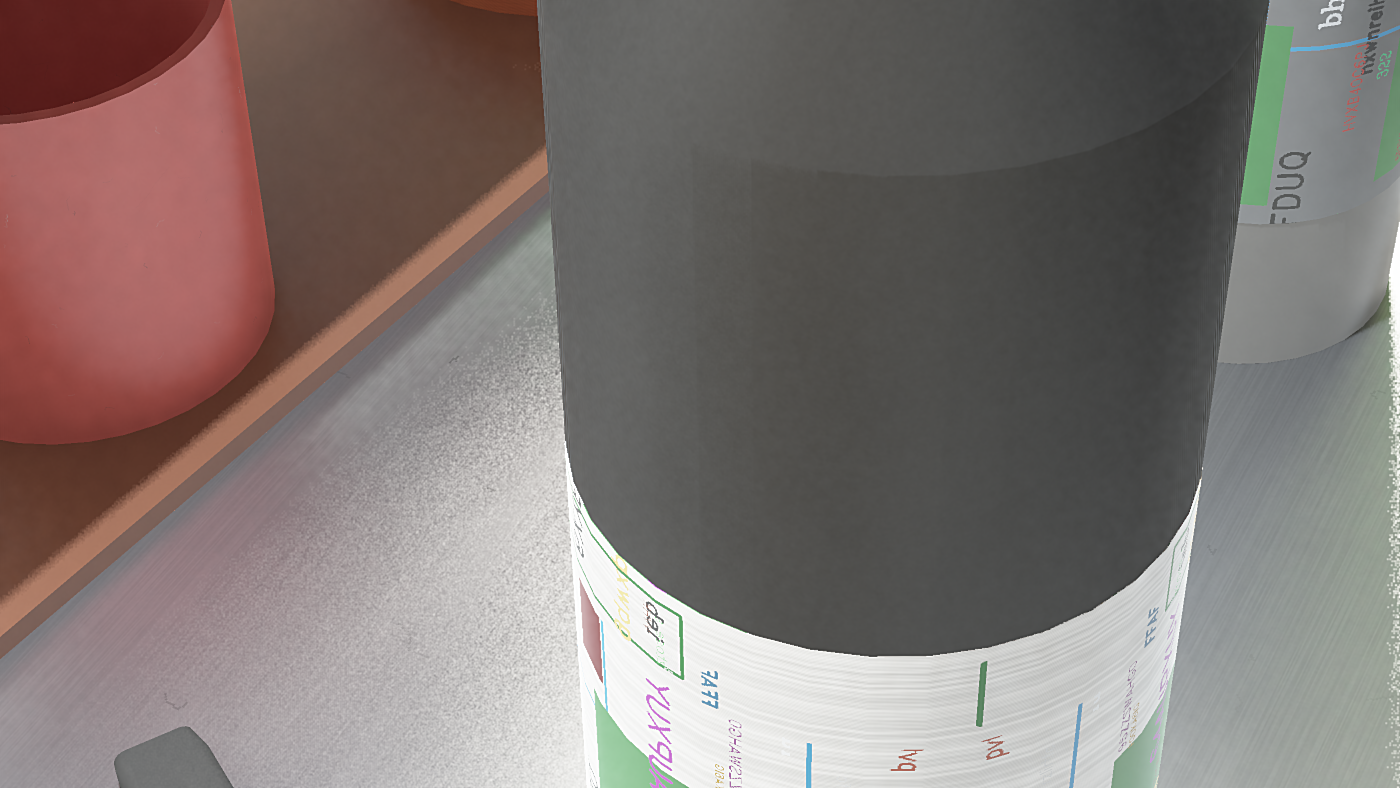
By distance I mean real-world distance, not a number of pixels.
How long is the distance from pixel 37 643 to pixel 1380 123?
0.980 feet

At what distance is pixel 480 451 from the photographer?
615mm

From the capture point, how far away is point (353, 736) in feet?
1.820

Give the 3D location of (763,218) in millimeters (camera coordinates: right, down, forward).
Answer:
(7, -20, 316)

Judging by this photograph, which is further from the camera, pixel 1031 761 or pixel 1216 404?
pixel 1216 404

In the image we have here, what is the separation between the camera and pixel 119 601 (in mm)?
583

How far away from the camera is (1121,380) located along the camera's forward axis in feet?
1.111

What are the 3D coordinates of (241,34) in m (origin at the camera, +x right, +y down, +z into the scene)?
(-0.117, -0.092, 0.723)

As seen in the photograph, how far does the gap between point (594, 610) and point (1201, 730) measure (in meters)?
0.200

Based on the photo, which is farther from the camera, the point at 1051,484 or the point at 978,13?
the point at 1051,484

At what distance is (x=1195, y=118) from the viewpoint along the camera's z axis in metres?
0.319

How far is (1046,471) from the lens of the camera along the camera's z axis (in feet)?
1.122

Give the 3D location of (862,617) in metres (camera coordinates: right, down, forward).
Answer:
(0.020, 0.028, 0.355)

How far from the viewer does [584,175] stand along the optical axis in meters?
0.335

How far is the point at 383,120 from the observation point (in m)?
0.695

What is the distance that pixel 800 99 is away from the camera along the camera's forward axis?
0.307 meters

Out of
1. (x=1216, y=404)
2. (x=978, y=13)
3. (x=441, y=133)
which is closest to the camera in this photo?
(x=978, y=13)

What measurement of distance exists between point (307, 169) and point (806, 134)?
0.389 m

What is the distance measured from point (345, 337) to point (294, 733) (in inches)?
4.42

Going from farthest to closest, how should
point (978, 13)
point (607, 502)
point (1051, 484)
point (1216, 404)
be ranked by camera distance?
point (1216, 404) > point (607, 502) > point (1051, 484) > point (978, 13)

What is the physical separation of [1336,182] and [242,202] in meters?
0.234

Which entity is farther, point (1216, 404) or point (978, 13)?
point (1216, 404)

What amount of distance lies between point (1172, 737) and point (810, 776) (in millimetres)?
192
